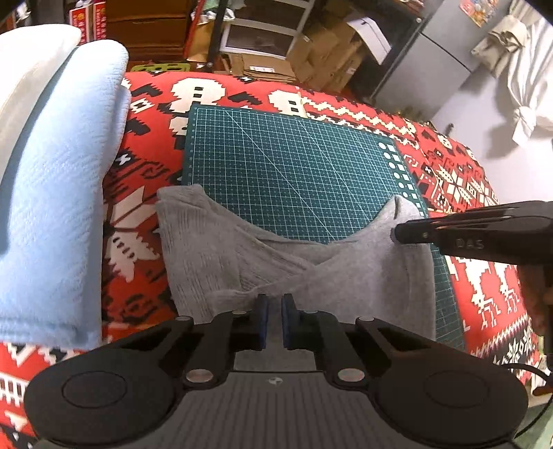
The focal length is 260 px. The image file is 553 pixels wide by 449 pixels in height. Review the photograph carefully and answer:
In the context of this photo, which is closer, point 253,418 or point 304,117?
point 253,418

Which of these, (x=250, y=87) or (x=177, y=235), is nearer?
(x=177, y=235)

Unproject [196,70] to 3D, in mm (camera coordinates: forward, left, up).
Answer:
(1061, 413, 872)

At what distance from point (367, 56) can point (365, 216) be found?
4.662ft

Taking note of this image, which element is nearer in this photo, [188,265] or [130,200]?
[188,265]

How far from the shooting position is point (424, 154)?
1.243ft

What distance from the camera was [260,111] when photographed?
28.6cm

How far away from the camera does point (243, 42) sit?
1.219 meters

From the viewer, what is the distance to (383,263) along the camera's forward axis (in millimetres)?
217

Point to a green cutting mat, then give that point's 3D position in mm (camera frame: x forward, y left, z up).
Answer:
(294, 166), at (261, -18, 78)

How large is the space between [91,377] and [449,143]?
2.139ft

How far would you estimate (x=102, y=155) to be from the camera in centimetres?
14.4

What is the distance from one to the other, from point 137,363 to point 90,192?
12.5cm

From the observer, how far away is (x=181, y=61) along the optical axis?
104.3 centimetres

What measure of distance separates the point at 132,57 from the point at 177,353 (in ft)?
5.165

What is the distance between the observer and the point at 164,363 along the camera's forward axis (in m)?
0.063

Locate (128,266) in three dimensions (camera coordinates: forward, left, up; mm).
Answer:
(170, 111, -20)

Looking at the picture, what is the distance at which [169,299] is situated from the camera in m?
0.170

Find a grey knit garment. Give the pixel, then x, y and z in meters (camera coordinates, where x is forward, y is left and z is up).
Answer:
(221, 249), at (0.177, 0.038, -0.006)
